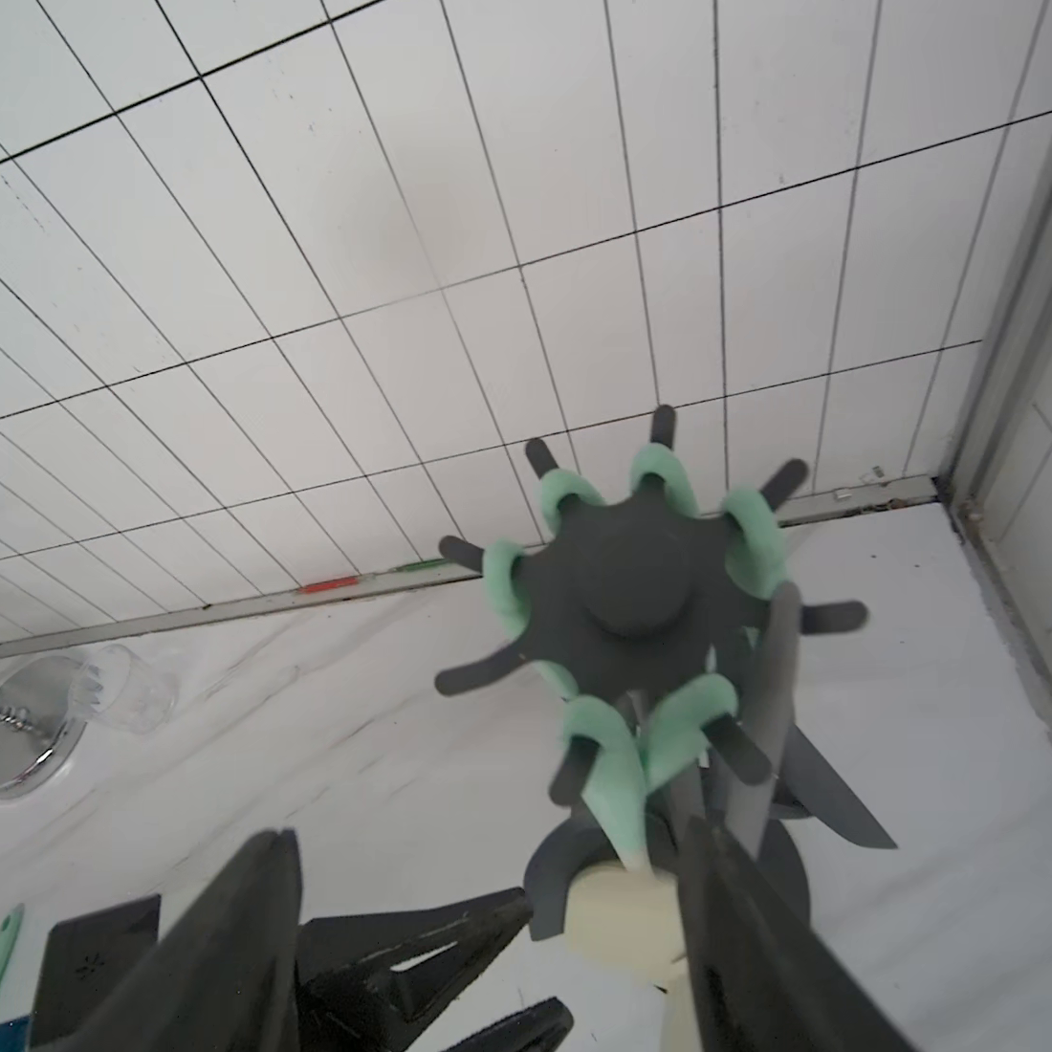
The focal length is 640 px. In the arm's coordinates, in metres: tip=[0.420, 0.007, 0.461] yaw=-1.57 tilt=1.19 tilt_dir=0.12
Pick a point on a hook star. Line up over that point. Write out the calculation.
Hook star: pixel (635, 579)
Where the gripper would land: (681, 1039)
Offset right in the image: about 0.027 m, after correcting for the viewing angle (in raw pixels, the point is left of the landing spot)
Offset up in the image: about 0.063 m
Image right, in the arm's axes = (cos(yaw), sin(yaw)) = (cos(-1.57), sin(-1.57)) = (0.001, -1.000)
Image up, in the arm's axes = (-sin(yaw), cos(yaw)) = (1.000, 0.001)
Move = offset right * image right + offset up * image up = 0.027 * (0.001, -1.000) + 0.063 * (1.000, 0.001) = (0.063, -0.027) m
Goal = tip + move = (0.420, 0.007) + (0.063, -0.027) = (0.483, -0.020) m
Distance to move = sqrt(0.063^2 + (-0.027)^2) = 0.069 m
Lined up before the move (within 0.02 m)? 0.069 >= 0.02, so no
